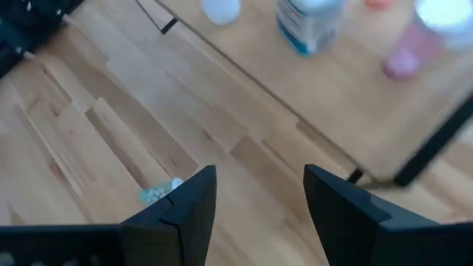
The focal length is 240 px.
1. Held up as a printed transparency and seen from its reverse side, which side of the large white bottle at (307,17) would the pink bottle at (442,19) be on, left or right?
left
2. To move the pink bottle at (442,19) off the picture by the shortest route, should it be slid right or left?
right
